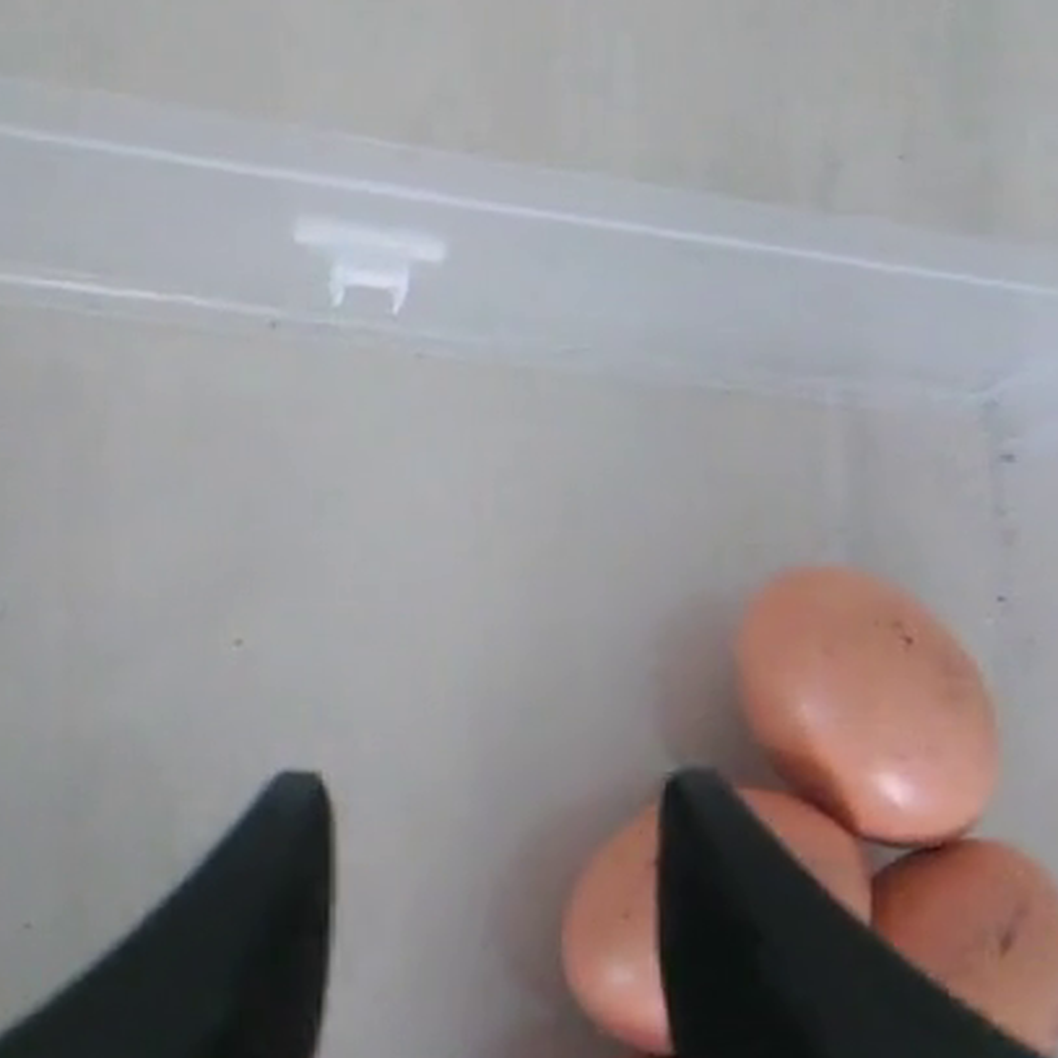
Considering only the image's vertical axis, the way the brown egg near (x=869, y=708) lies from the orange-brown egg near (x=973, y=911) is up.
To reach the horizontal middle of the picture, the brown egg near (x=869, y=708) must slide left.
